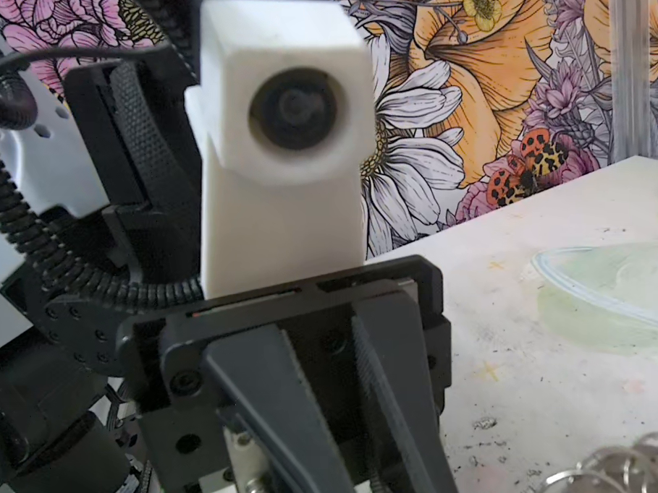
Looking at point <159, 324> and point <19, 23>, the camera sits closer to point <159, 324>.
In the depth comparison of point <292, 322> and point <639, 52>, the closer one is point <292, 322>.
In this photo, of point <11, 398> and point <312, 111>, the more distant one is point <11, 398>.
The camera depth at point <386, 410> is 125 mm.
The segment joining point <159, 324> and point <639, 52> has a length of 805 mm.
